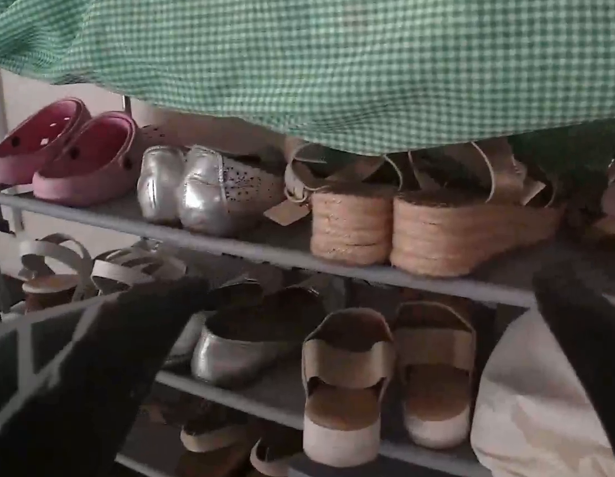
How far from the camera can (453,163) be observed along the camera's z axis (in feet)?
1.610

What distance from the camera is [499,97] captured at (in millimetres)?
283

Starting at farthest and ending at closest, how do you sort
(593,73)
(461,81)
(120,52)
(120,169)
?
(120,169), (120,52), (461,81), (593,73)

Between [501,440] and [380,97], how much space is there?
301 mm

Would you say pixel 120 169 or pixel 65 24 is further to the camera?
pixel 120 169

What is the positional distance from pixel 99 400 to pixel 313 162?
0.397 meters

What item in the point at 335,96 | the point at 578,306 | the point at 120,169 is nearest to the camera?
the point at 578,306

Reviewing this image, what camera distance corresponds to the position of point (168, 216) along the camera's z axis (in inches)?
20.50

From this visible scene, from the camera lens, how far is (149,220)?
0.536 metres

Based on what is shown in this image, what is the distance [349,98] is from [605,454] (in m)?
0.311

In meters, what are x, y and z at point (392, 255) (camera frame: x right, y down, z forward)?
(0.063, 0.015, 0.411)

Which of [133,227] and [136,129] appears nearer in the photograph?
[133,227]

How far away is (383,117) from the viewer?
0.332 meters

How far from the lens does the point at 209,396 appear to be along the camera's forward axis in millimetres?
582

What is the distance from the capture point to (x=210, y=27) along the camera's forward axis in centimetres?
36.4

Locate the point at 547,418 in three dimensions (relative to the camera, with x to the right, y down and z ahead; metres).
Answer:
(0.180, 0.141, 0.404)

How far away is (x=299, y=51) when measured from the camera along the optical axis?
0.337 meters

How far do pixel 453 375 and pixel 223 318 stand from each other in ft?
0.833

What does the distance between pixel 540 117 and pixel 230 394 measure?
16.59 inches

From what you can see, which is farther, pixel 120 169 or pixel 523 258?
pixel 120 169

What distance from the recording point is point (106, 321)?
0.092m

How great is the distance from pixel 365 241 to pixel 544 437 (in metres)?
0.203

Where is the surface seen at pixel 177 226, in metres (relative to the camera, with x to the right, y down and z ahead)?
(-0.124, -0.010, 0.526)
